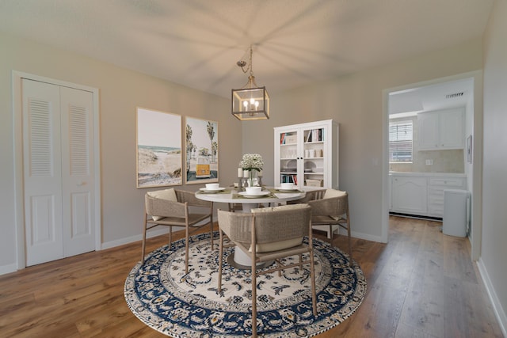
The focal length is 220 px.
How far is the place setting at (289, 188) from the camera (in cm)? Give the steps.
Endpoints: (274, 188), (299, 188)
Actual size ≈ 28.9 cm
Apparent size = 299 - 274 = 25 px
Depth = focal length · actual size / apparent size = 220 · 28.9 / 25 = 254.3 cm
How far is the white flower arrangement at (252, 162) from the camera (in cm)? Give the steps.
Endpoints: (239, 162), (263, 162)
Actual size ≈ 27.5 cm
Apparent size = 263 - 239 = 24 px
Depth = focal length · actual size / apparent size = 220 · 27.5 / 24 = 252.1 cm
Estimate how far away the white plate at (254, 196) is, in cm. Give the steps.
Endpoints: (238, 195), (270, 194)
Actual size ≈ 31.3 cm
Apparent size = √((270 - 238)² + (195 - 194)²) = 32 px
Depth = focal length · actual size / apparent size = 220 · 31.3 / 32 = 215.2 cm
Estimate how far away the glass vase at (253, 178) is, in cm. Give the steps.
Endpoints: (253, 169), (253, 186)
Actual size ≈ 20.4 cm
Apparent size = 186 - 169 = 17 px
Depth = focal length · actual size / apparent size = 220 · 20.4 / 17 = 264.0 cm
